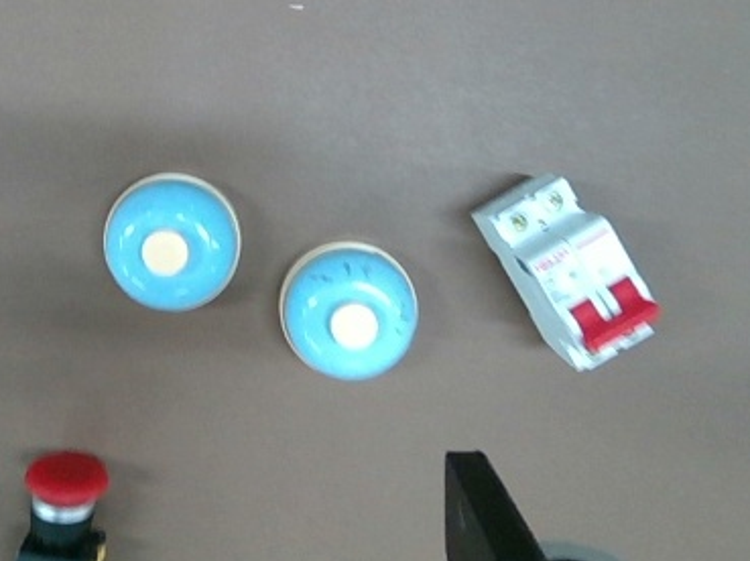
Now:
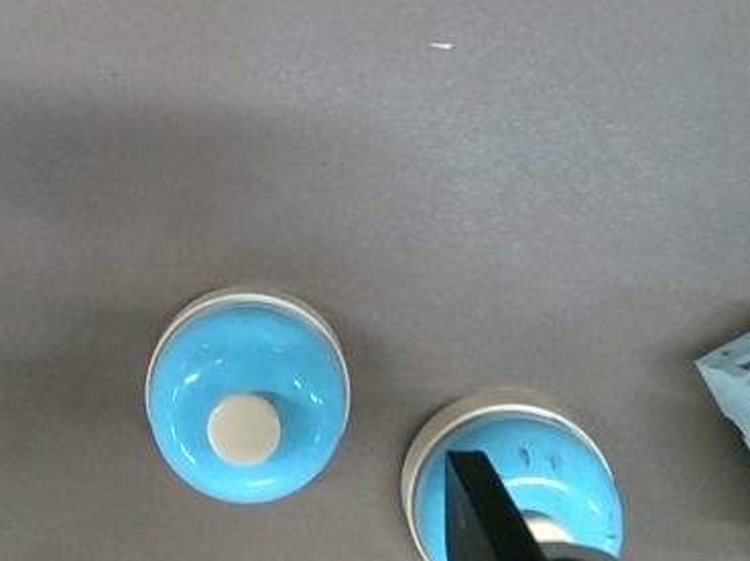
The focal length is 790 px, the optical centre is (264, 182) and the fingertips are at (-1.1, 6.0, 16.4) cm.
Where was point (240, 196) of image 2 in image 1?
[164, 114]
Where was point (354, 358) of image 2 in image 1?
[244, 220]
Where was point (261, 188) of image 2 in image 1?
[178, 105]
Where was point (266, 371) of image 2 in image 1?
[180, 219]
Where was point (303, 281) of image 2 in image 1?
[208, 170]
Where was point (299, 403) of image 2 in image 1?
[203, 239]
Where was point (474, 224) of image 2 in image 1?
[323, 128]
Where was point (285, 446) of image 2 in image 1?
[193, 263]
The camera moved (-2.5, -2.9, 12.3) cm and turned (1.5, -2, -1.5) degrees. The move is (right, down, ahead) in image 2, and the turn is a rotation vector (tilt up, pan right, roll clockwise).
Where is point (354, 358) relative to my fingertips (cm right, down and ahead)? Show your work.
In image 1: (244, 220)
Lens distortion: small
Without the rotation = (244, 220) rotated by (-1.5, 2, 1.5) degrees = (270, 241)
Disparity in y = 241 - 358 = -117 px
Pixels from centre = 241 - 182 = 59 px
Depth = (focal length * move down - pixels from centre * move ahead) / disparity = (790 * (-2.9) - 59 * 12.3) / (-117) = (-2291 - 725.7) / (-117) = -3016.7 / (-117) = 25.8 cm
Right of the camera = (x - centre x) * depth / focal length = (354 - 264) * 25.8 / 790 = 2.9 cm
Down from the camera = (y - centre y) * depth / focal length = (358 - 182) * 25.8 / 790 = 5.7 cm
From the fingertips = (right, down, depth) - fingertips = (2.9, 5.7, 25.8) - (-1.1, 6.0, 16.4) = (4.0, -0.3, 9.4) cm
Would closing now pinch that exact spot? no
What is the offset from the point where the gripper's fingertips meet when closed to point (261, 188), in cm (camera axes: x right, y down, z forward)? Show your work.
In image 1: (178, 105)
Lens distortion: small
Without the rotation = (178, 105) rotated by (-1.5, 2, 1.5) degrees = (208, 124)
Disparity in y = 124 - 188 = -64 px
Pixels from centre = 124 - 182 = -58 px
Depth = (focal length * move down - pixels from centre * move ahead) / disparity = (790 * (-2.9) - (-58) * 12.3) / (-64) = (-2291 - (-713.4)) / (-64) = -1577.6 / (-64) = 24.6 cm
Right of the camera = (x - centre x) * depth / focal length = (261 - 264) * 24.6 / 790 = -0.1 cm
Down from the camera = (y - centre y) * depth / focal length = (188 - 182) * 24.6 / 790 = 0.2 cm
From the fingertips = (right, down, depth) - fingertips = (-0.1, 0.2, 24.6) - (-1.1, 6.0, 16.4) = (1.0, -5.8, 8.2) cm
Would closing now pinch that exact spot? no
